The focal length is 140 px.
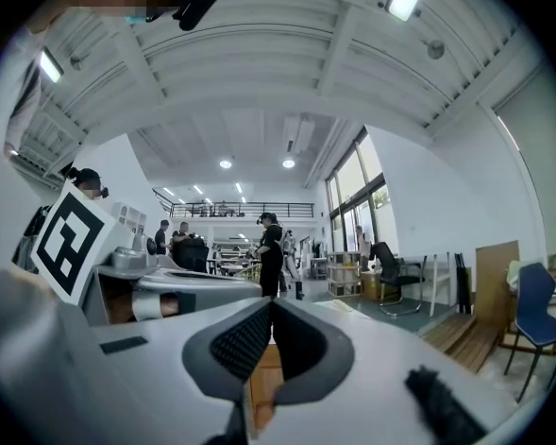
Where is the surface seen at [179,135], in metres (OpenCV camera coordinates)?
(-3.987, -3.591, 4.622)

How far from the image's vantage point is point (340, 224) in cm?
511.9

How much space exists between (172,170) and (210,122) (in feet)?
12.465

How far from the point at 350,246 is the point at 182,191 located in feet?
27.262

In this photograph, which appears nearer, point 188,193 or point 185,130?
point 185,130

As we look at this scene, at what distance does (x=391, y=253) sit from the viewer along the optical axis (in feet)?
4.775

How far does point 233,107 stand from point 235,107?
2.0 centimetres

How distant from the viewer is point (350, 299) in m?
2.168

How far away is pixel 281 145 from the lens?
5532 millimetres

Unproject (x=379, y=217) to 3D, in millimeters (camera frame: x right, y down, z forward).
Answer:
(2583, -138, 3203)

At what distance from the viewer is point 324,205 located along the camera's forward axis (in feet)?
19.894

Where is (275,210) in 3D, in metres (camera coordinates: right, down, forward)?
(-0.135, -0.592, 6.819)

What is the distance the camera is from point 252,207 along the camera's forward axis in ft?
22.512

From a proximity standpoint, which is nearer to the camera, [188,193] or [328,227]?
[328,227]

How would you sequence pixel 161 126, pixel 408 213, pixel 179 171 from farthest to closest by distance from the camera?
1. pixel 179 171
2. pixel 161 126
3. pixel 408 213

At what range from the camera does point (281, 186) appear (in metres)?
7.171

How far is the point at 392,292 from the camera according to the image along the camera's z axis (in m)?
1.940

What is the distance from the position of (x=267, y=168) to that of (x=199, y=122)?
361.9 cm

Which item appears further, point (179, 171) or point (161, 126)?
point (179, 171)

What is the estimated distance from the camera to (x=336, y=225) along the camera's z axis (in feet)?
17.762

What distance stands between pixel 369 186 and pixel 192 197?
7.942m

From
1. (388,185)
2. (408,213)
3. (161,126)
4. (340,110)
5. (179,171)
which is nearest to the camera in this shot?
(340,110)

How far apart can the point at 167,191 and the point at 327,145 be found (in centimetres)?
821.4
